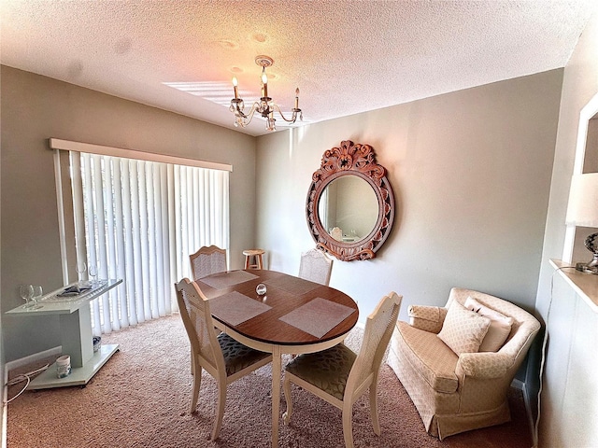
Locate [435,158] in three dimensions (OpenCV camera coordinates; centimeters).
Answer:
(135, -65, 235)

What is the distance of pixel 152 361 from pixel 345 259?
2.26 meters

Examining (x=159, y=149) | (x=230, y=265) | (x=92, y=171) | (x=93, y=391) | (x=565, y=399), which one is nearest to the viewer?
(x=565, y=399)

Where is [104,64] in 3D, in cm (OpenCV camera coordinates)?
(-153, -125, 188)

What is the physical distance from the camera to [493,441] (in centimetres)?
154

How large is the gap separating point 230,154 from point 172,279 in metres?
1.96

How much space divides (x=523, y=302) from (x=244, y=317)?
2.26m

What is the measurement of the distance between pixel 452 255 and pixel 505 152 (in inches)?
38.7

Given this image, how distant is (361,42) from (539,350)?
8.38 feet

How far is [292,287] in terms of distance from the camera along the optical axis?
7.02ft

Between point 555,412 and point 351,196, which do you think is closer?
point 555,412

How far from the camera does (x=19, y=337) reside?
6.93ft

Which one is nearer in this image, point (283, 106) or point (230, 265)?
point (283, 106)

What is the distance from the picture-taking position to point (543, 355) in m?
1.51

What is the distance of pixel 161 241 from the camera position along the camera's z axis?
2.96 metres

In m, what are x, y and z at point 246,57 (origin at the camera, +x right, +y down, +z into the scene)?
(-0.38, -1.21, 1.73)

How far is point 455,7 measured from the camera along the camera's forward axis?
1.25 meters

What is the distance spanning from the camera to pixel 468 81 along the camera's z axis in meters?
2.03

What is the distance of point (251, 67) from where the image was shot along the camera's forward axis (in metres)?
1.87

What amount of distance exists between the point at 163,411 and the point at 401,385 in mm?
1860

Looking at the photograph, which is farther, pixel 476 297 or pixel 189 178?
pixel 189 178

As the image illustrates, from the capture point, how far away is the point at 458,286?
89.8 inches

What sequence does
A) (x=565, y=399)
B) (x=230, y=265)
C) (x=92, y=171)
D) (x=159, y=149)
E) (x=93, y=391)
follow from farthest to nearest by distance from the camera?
1. (x=230, y=265)
2. (x=159, y=149)
3. (x=92, y=171)
4. (x=93, y=391)
5. (x=565, y=399)
